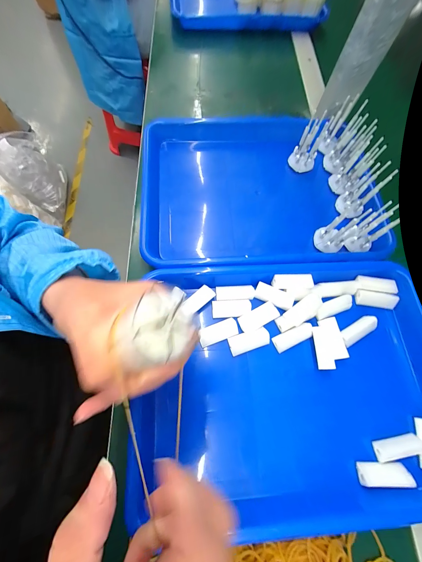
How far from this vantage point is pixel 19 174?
1012mm

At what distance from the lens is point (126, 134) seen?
1196 mm

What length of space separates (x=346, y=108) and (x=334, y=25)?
0.350 metres

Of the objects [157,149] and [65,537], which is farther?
[157,149]

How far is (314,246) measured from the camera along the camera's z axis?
0.318 m

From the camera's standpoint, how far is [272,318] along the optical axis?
264 millimetres

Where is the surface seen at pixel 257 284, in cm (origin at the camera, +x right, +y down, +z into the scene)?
(5.7, 0.5, 28.1)

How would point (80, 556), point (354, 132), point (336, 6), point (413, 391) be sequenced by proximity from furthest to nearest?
point (336, 6)
point (354, 132)
point (413, 391)
point (80, 556)

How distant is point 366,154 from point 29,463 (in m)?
0.482

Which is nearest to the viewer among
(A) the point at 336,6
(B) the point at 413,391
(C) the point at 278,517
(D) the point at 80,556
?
(D) the point at 80,556

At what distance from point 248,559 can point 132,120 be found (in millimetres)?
1378

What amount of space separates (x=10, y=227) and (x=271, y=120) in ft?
1.278

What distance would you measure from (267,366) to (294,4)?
713 mm

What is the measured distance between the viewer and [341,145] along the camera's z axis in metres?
0.342

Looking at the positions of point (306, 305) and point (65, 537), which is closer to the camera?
point (65, 537)

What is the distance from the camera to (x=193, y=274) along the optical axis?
27.0 centimetres

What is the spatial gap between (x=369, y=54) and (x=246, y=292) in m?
0.349

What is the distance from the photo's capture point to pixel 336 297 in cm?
28.3

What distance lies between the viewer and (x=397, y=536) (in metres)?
0.252

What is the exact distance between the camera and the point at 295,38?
0.491 m

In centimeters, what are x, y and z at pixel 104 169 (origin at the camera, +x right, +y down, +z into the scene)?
(-69.6, -73.0, 149.0)

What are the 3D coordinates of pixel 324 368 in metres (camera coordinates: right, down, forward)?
(0.123, 0.095, 0.247)

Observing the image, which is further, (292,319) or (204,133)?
(204,133)
